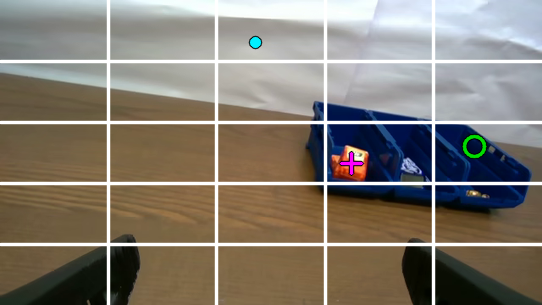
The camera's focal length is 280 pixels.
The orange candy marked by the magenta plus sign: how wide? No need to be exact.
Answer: 4 cm.
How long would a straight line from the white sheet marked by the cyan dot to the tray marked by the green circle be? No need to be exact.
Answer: 44 cm.
